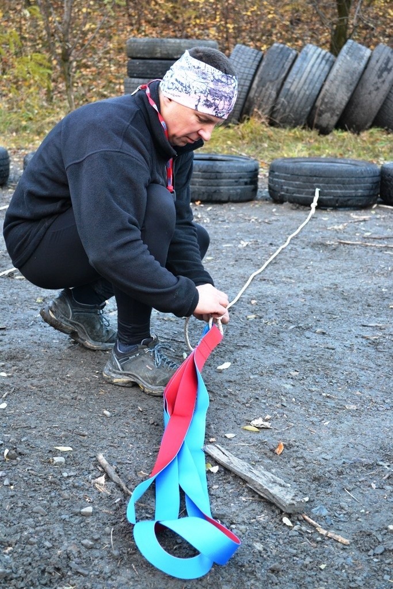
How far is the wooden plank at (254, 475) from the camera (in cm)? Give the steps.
Endpoints: (207, 444), (303, 512)
Actual span ≈ 34.1 cm
Span in the image = sqrt((303 - 207)^2 + (512 - 444)^2) = 118 px
Focal length ≈ 660 px
Depth = focal length * actual span / span in the image = 660 * 34.1 / 118 = 190.7 cm
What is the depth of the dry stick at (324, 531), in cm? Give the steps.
Endpoints: (302, 517), (349, 545)
Actual span ≈ 14.4 cm
Span in the image = sqrt((349 - 302)^2 + (545 - 517)^2) = 55 px
Depth = focal length * actual span / span in the image = 660 * 14.4 / 55 = 172.8 cm
